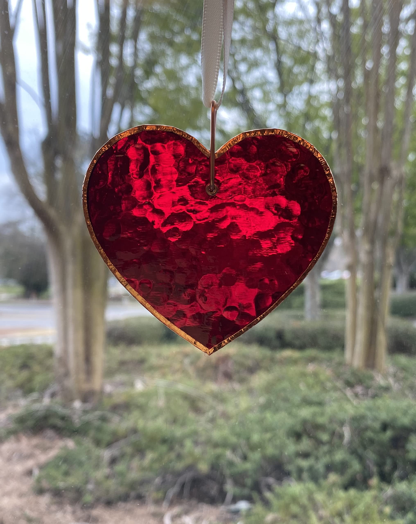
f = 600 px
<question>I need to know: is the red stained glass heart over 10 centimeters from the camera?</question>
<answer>yes</answer>
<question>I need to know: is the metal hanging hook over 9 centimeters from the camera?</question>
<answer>yes</answer>
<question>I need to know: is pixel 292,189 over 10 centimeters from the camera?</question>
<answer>yes</answer>
